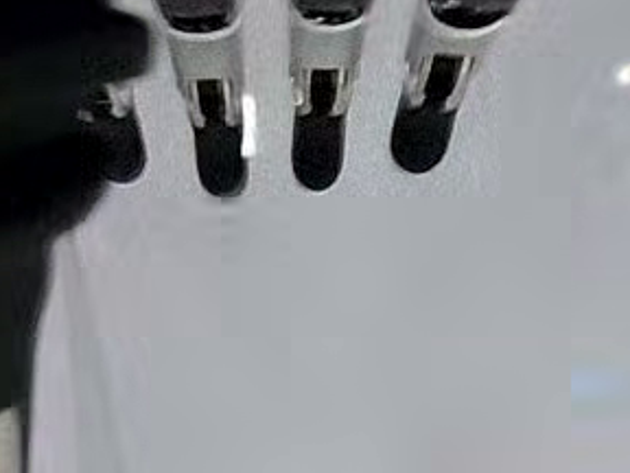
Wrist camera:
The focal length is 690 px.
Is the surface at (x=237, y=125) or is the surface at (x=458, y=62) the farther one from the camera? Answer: The surface at (x=237, y=125).
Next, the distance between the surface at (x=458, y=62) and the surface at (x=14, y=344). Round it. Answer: 12 centimeters.
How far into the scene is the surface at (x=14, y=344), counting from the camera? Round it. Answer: 8 centimeters.
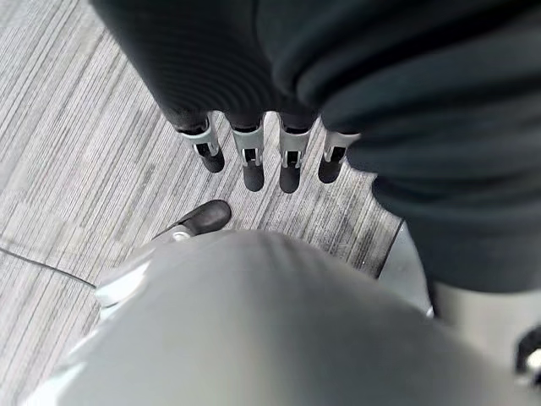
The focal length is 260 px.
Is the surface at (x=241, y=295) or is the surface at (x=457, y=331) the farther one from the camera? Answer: The surface at (x=241, y=295).
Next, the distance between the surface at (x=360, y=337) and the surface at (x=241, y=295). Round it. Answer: 7 centimeters.
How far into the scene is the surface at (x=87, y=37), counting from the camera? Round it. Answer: 50 centimeters.
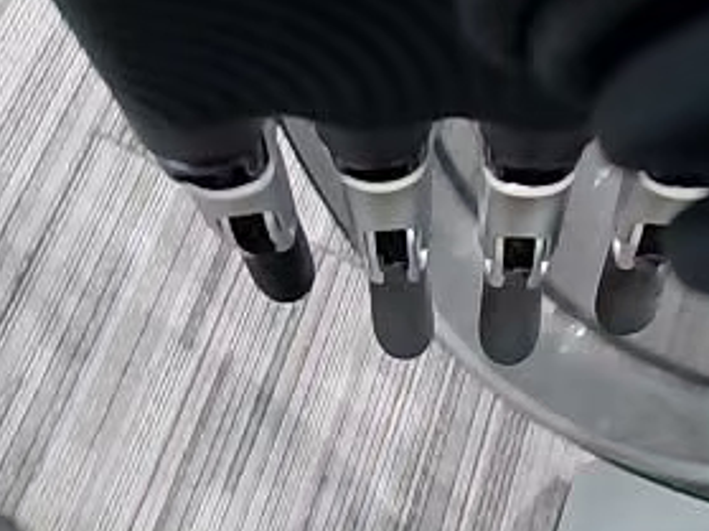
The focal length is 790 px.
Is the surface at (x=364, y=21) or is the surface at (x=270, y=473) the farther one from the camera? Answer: The surface at (x=270, y=473).
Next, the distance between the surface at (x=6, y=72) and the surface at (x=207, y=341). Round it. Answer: 22 centimeters.
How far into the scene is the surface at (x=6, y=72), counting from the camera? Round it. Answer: 61 centimeters.
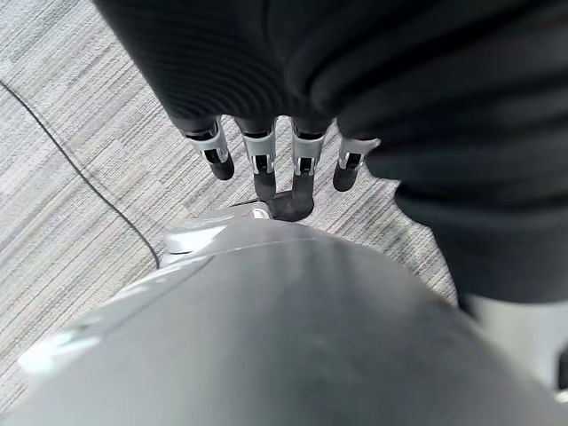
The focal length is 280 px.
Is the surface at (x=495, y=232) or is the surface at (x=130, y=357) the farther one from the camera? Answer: The surface at (x=130, y=357).
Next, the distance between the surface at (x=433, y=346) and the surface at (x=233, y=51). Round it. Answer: 9 centimeters.
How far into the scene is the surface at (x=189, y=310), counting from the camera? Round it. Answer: 11 centimeters.
